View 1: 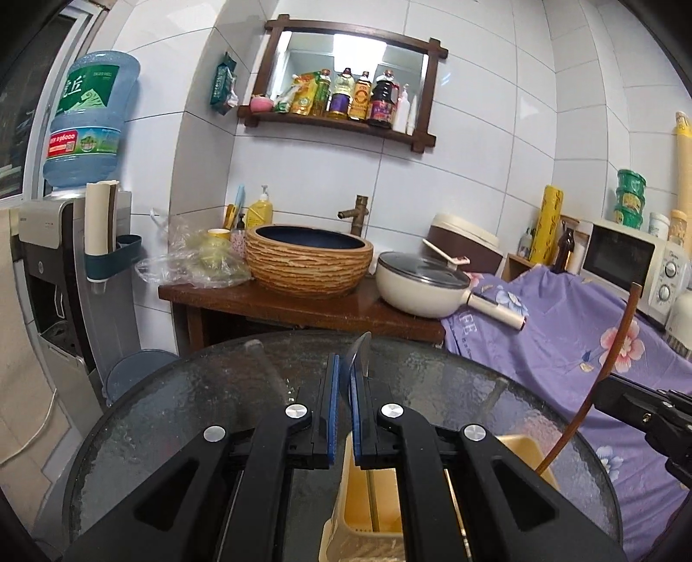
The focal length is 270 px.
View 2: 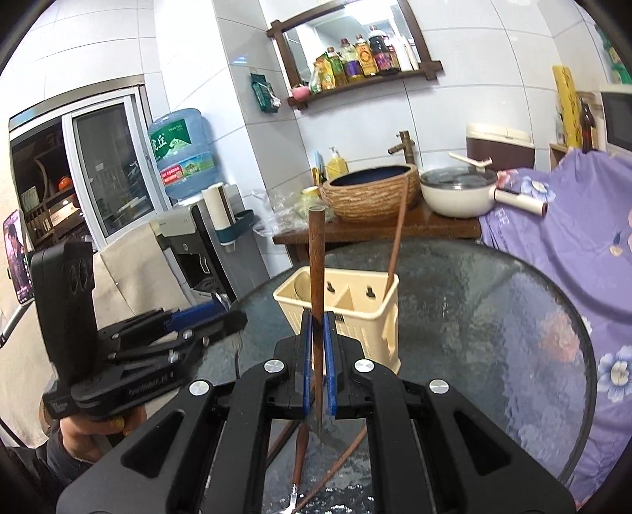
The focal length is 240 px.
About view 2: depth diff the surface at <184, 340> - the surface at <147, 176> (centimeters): -83.0
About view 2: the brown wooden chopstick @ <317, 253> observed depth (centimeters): 10.2
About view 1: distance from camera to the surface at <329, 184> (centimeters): 96.8
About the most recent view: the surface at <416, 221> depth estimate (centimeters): 75.3
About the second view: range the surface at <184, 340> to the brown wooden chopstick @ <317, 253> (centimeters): 10.2
